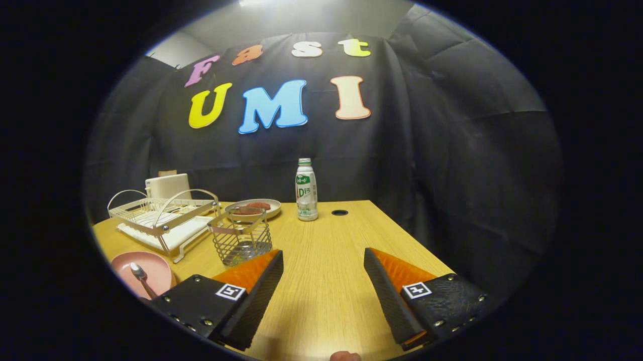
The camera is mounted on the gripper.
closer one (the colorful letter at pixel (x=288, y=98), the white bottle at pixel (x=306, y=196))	The white bottle.
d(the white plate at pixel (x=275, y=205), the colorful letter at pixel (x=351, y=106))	593 millimeters.
